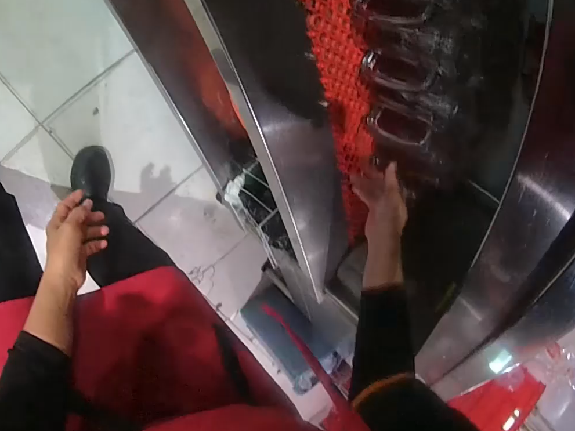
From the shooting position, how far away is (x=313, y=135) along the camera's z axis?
495 millimetres

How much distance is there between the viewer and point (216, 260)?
1.30 metres

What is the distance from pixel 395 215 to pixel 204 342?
314mm

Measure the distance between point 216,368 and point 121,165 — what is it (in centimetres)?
58.6

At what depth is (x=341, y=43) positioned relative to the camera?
43.5 centimetres

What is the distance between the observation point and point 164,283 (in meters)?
0.46

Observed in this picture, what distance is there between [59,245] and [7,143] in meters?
0.44

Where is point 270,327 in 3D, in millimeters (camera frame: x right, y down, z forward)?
(-73, 561, 1746)

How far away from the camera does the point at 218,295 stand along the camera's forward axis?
1.41m

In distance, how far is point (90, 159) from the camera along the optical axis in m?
0.73

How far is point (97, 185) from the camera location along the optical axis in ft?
2.50

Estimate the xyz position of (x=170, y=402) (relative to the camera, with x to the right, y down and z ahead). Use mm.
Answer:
(-144, 248, 409)

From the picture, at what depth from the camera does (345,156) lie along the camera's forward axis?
570 mm

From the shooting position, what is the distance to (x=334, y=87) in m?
0.47

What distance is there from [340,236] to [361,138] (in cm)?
22.6

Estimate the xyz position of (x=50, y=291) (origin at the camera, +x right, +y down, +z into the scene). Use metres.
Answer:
(-0.258, 0.084, 0.325)
